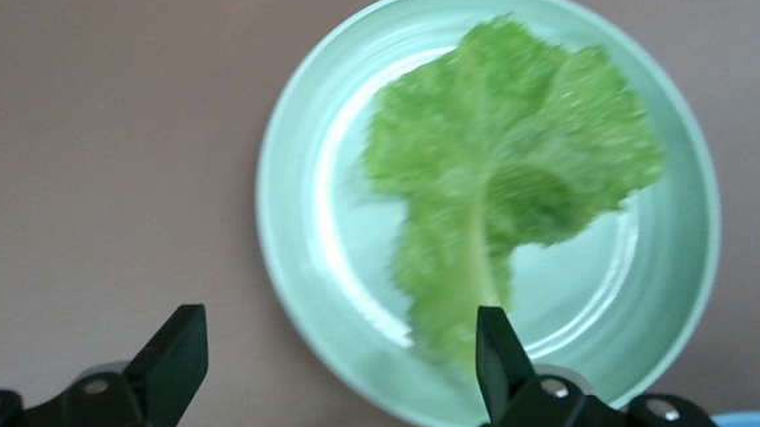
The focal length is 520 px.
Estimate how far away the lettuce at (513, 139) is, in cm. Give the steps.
Real size: about 14.2 cm
Opposite edges: (391, 265), (603, 48)
Apparent size = sqrt((603 - 391)^2 + (265 - 48)^2) = 303 px
Distance from the camera = focal length * real size / apparent size = 520 * 14.2 / 303 = 24.4 cm
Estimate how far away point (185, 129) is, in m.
0.248
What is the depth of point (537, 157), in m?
0.223
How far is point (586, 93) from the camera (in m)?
0.236
